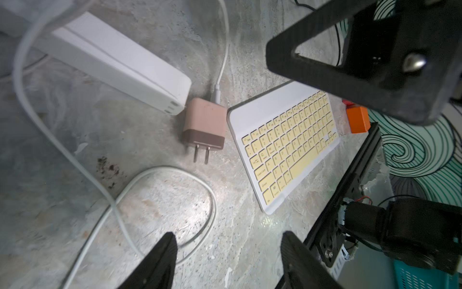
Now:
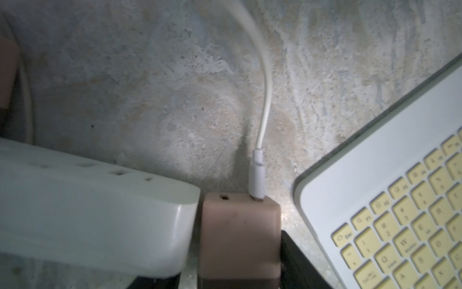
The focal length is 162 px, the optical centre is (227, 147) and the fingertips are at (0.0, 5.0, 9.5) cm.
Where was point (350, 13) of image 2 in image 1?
[258, 41]
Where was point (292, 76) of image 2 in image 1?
[231, 58]
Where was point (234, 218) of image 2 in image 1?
[208, 106]
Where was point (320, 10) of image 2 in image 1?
[246, 34]
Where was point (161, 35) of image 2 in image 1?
[167, 7]
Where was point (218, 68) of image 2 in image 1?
[196, 39]
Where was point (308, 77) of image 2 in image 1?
[238, 62]
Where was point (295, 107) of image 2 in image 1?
[231, 74]
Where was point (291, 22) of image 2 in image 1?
[232, 33]
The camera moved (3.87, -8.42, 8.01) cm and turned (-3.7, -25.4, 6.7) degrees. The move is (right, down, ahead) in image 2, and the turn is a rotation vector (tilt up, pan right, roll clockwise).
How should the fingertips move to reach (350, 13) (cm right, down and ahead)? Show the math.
Same point in image 1: (258, 41)
Lens distortion: small, but non-square pixels can throw off triangulation
Depth by eye ≈ 11.1 cm
Right of the camera ≈ 8.5 cm
Down from the camera ≈ -8.6 cm
From the fingertips = (right, down, depth) − fingertips = (8.5, -8.6, 11.1) − (0.0, 5.0, 9.5) = (8.5, -13.6, 1.6) cm
If I closed now, would that point be between the fingertips? no
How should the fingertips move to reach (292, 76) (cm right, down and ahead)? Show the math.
Same point in image 1: (231, 58)
Lens distortion: small, but non-square pixels can throw off triangulation
Depth by eye ≈ 10.7 cm
Right of the camera ≈ 4.3 cm
Down from the camera ≈ -4.4 cm
From the fingertips = (right, down, depth) − fingertips = (4.3, -4.4, 10.7) − (0.0, 5.0, 9.5) = (4.3, -9.4, 1.2) cm
If I closed now, would that point be between the fingertips? no
